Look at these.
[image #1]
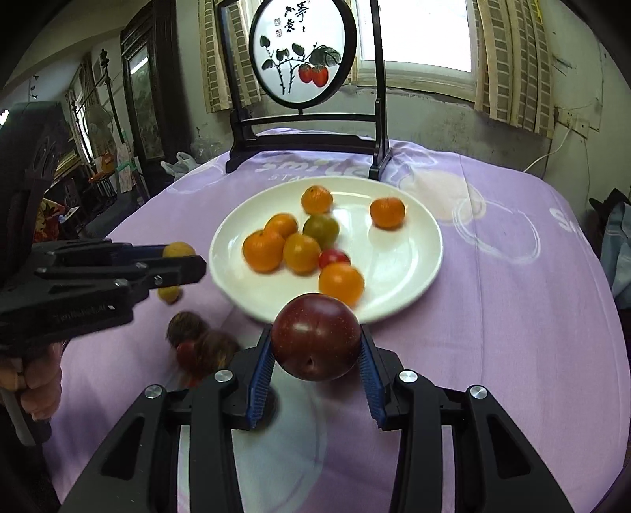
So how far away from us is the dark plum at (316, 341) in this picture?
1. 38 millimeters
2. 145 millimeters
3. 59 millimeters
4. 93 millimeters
4. 93 millimeters

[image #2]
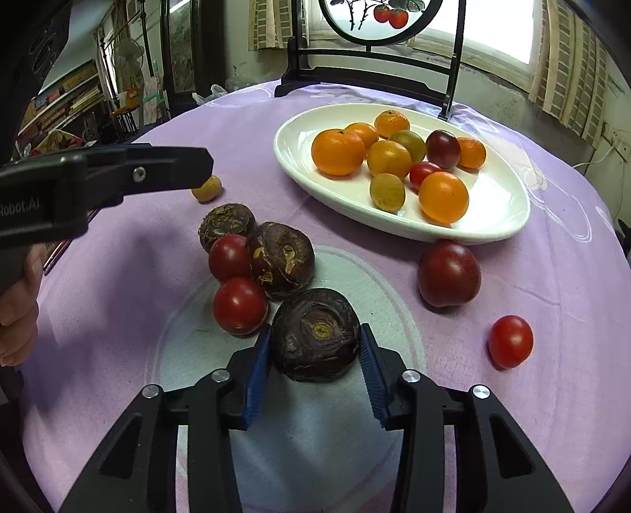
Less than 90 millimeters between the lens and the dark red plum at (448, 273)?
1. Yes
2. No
2. No

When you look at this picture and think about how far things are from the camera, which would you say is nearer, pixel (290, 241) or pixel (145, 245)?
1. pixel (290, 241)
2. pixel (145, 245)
1. pixel (290, 241)

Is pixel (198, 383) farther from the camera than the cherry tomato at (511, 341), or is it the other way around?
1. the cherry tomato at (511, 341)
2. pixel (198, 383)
1. the cherry tomato at (511, 341)

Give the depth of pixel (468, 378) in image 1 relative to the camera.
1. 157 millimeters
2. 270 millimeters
1. 157 millimeters

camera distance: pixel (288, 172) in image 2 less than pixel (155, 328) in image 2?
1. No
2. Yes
1. No

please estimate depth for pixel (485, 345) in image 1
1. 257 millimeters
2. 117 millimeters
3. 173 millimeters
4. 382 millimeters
3. 173 millimeters

